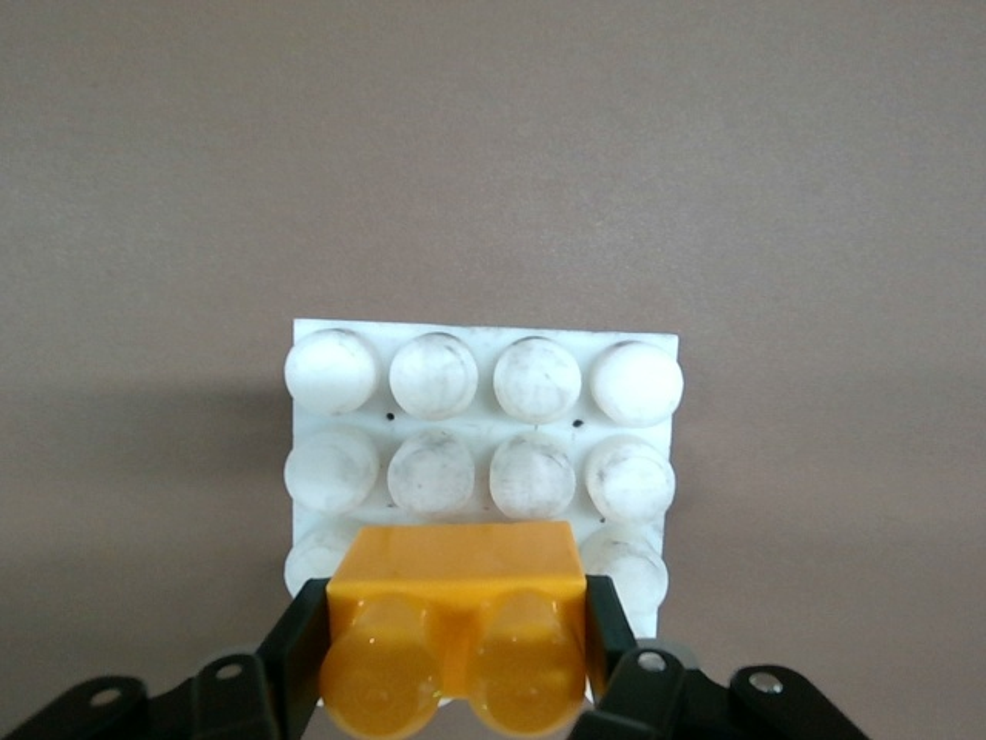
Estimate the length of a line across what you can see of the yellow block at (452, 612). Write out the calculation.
Actual size ≈ 4.2 cm
Edge pixels: (450, 526), (454, 699)
Apparent size = √((454 − 450)² + (699 − 526)²) = 173 px
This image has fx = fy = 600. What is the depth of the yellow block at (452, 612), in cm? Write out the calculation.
Distance = focal length × actual size / apparent size = 600 × 4.2 / 173 = 14.6 cm
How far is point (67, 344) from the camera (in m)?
0.200
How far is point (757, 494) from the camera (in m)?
0.212
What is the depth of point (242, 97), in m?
0.193
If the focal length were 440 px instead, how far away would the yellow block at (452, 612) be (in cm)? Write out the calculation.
Distance = focal length × actual size / apparent size = 440 × 4.2 / 173 = 10.7 cm
